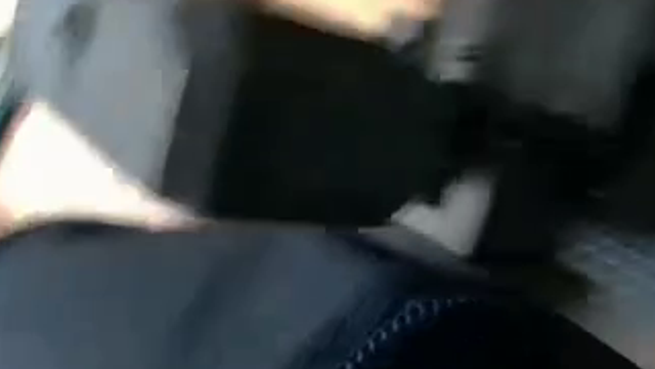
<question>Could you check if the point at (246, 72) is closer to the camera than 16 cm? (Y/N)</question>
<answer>Y</answer>
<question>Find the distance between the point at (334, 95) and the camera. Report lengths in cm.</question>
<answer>8.5 cm</answer>
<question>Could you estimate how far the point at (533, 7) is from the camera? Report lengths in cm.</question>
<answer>11.1 cm</answer>
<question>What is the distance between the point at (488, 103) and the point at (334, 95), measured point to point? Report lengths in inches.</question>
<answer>1.6 in</answer>
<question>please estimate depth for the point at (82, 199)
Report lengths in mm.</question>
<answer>408 mm</answer>
